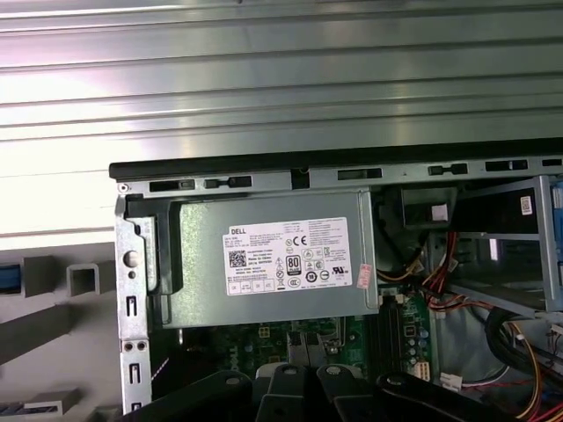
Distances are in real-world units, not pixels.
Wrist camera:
The segment joining the spot at pixel 66,254 and the spot at pixel 516,396 has a length of fifty centimetres.
Weighing the spot at pixel 66,254 against the spot at pixel 147,390 for camera distance, the nearer is the spot at pixel 147,390.
Compared with the spot at pixel 358,231, the spot at pixel 247,151 is farther from the lens by sixteen centimetres.
The spot at pixel 188,34 appears at a camera distance of thirty-eight centimetres.
The picture puts the spot at pixel 516,396 at a depth of thirty-seven centimetres.
The camera sees the spot at pixel 295,373 at a depth of eleven centimetres.
The distance from the spot at pixel 295,373 to the spot at pixel 147,390 is thirteen centimetres.
